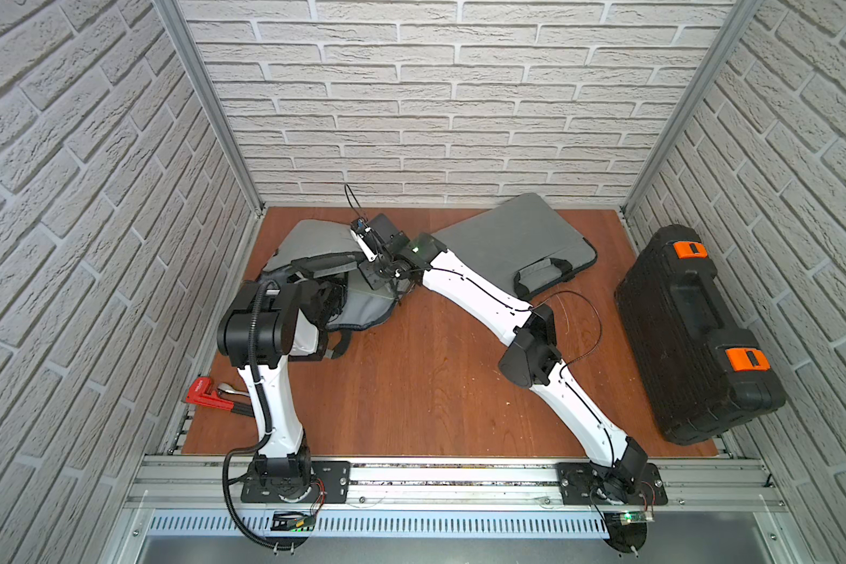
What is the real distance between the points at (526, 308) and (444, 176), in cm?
66.4
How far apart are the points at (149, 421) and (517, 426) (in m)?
0.760
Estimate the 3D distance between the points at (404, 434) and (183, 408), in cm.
51.7
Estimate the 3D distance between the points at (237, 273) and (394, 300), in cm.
51.3
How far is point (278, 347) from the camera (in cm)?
55.2
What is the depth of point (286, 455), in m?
0.644
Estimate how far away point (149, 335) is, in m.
0.787
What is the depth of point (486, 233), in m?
1.132
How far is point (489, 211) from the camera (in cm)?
118.7
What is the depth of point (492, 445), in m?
0.806
